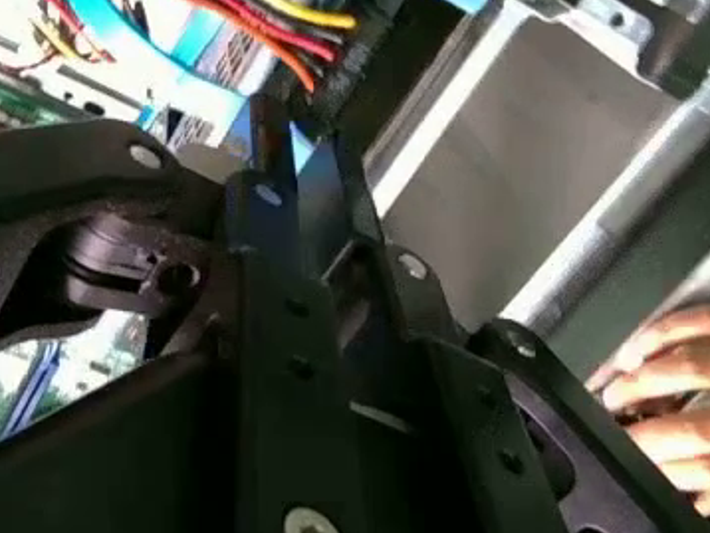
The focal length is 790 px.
how far away is the spot at pixel [631, 375] from the camera in this shot
Give it in cm. Number only.
Answer: 43.6
how far away is the spot at pixel [512, 72] from the camera in this shot
Give it in cm. Number only.
Answer: 27.5
how far away is the spot at pixel [20, 149] from the camera in this shot
Give it in cm. Number only.
Answer: 9.3
how far away is the spot at pixel [683, 100] from the camera in this shot
Give it in cm. Number only.
Answer: 16.5
how far away is the spot at pixel [635, 530] from the camera in this shot
Give it in cm. Number only.
Answer: 10.4
how far away is the spot at pixel [431, 62] from the camera in this shot
Give it in cm. Number only.
Answer: 16.8
